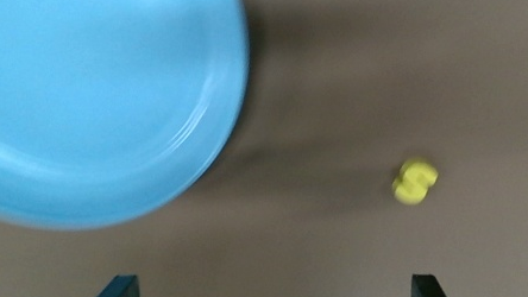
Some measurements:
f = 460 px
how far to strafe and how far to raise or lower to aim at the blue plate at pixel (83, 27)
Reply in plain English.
Getting the TCP in line with the blue plate takes 4.0 inches left and 3.9 inches up.
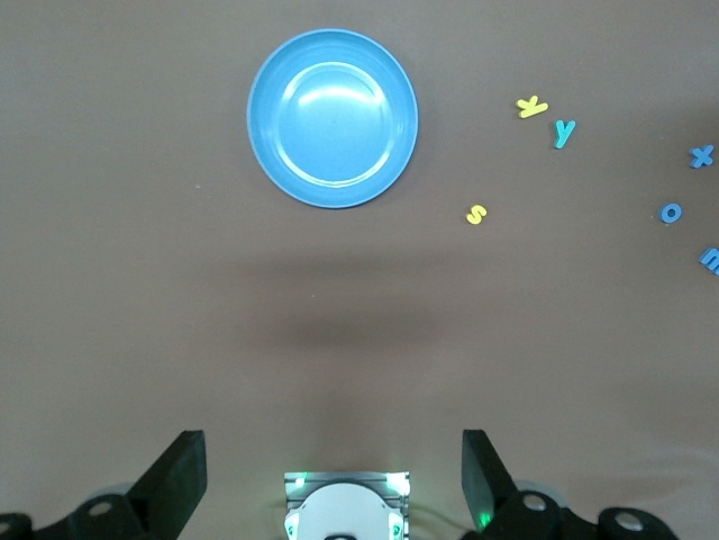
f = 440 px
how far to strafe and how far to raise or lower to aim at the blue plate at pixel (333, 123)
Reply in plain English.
Getting the TCP in line with the blue plate takes 1.0 inches left and 8.3 inches up.
